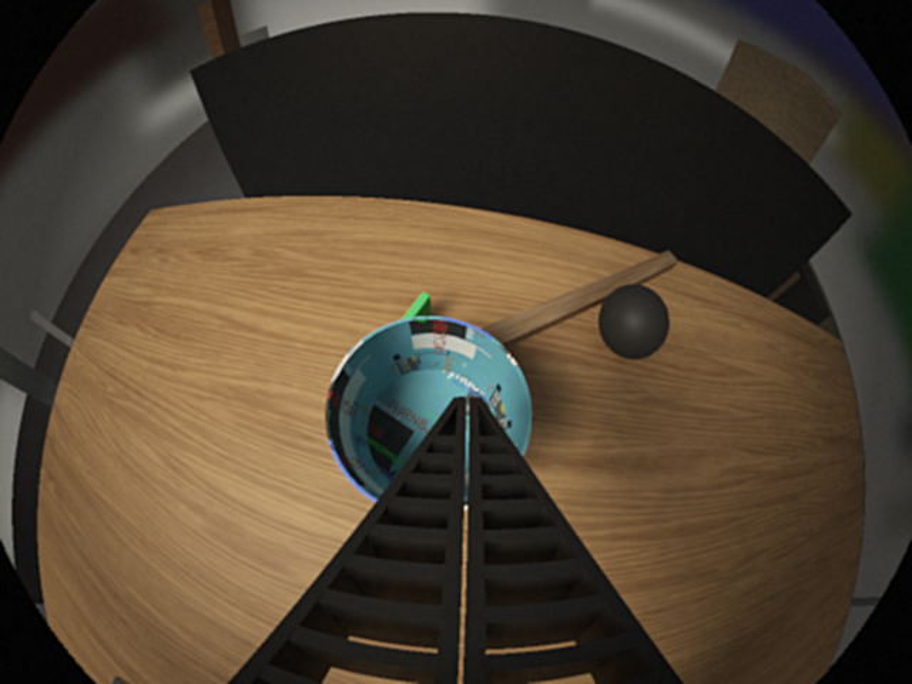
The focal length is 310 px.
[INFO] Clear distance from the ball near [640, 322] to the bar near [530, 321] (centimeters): 1
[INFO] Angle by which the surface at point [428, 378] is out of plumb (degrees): 89
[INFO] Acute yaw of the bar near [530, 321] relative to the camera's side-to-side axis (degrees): 26
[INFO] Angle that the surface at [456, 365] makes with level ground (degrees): 83
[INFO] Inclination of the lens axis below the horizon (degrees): 64
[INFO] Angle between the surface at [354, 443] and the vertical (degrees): 5
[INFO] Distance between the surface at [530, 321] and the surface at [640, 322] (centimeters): 9
